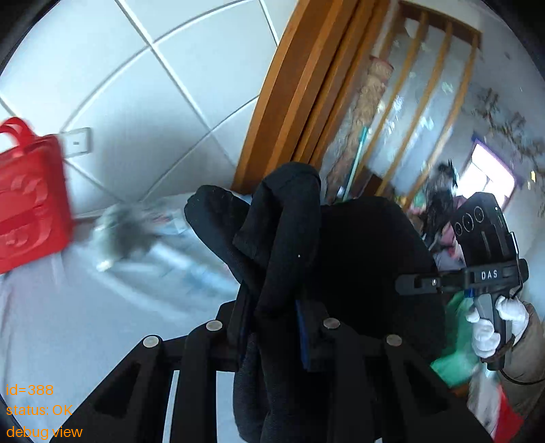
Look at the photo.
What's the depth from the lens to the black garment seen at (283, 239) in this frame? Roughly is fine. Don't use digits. Ten centimetres
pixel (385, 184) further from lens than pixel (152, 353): Yes
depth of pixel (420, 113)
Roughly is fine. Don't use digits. Ninety-five centimetres
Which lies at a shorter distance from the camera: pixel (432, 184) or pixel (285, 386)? Pixel (285, 386)
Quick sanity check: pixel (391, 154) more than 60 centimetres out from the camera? Yes
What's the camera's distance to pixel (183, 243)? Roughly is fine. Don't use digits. Forty-seven centimetres
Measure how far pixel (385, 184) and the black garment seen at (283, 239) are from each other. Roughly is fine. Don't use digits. One hundred fifty-six centimetres
